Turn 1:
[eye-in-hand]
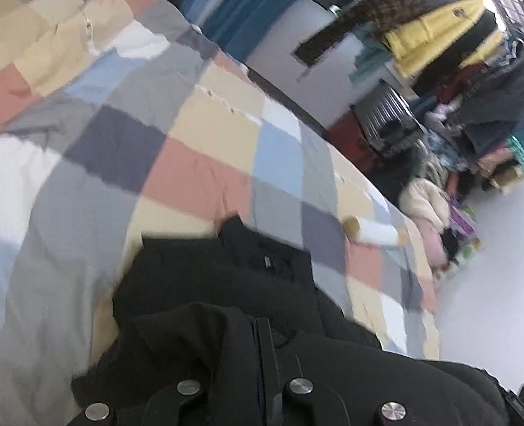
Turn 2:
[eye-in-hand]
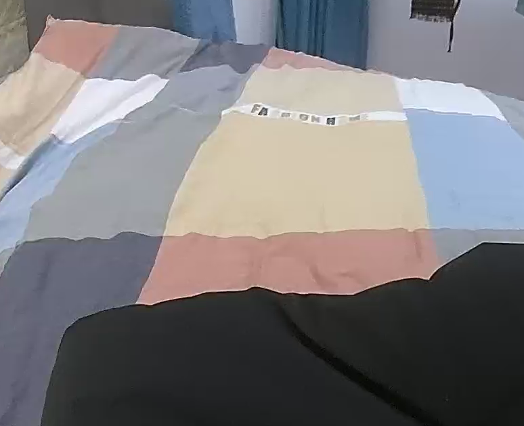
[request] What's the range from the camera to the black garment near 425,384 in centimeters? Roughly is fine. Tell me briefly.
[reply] That's 11 cm.
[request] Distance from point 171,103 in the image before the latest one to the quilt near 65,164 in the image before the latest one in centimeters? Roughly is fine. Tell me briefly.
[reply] 33 cm
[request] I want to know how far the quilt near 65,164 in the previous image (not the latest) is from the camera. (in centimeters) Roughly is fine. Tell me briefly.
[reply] Around 43 cm.
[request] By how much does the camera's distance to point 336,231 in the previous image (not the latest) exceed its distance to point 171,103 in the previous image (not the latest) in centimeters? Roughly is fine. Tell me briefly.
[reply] Point 336,231 in the previous image (not the latest) sits 18 cm further back.
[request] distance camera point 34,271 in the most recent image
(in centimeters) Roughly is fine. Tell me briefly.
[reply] I'd say 34 cm.
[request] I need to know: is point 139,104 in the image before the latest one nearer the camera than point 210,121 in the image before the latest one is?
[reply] yes
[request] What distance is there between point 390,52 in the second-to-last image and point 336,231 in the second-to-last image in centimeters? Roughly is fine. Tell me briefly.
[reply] 144 cm
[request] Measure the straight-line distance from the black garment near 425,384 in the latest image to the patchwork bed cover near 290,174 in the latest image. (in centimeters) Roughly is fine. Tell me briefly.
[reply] Around 33 cm, point to point.
